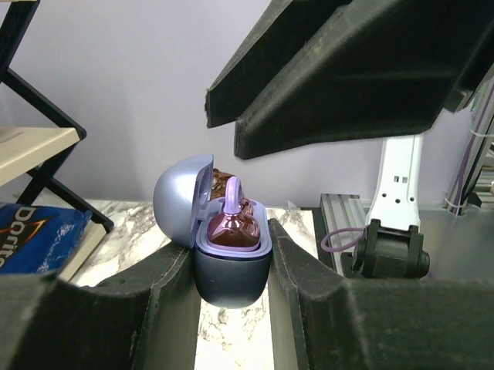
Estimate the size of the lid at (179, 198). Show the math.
Real span ≈ 3.0 cm
Endpoints: (167, 236), (194, 157)
Span in the image = √((194 − 167)² + (236 − 157)²) = 83 px
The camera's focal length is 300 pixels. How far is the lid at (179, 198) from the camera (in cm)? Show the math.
Depth = focal length × real span / span in the image = 300 × 3.0 / 83 = 10.8 cm
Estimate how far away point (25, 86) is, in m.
0.492
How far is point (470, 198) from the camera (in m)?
0.680
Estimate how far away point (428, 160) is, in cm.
65.8
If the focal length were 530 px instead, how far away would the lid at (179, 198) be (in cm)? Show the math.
Depth = focal length × real span / span in the image = 530 × 3.0 / 83 = 19.2 cm
